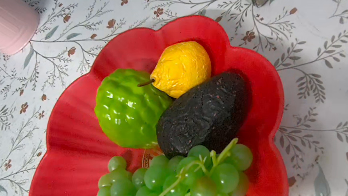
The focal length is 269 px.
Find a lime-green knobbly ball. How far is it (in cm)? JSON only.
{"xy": [128, 108], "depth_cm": 23.5}
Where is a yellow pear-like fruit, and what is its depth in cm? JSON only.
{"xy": [184, 66], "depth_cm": 23.8}
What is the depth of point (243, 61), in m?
0.232
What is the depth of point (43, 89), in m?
0.400
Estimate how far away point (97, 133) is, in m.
0.304
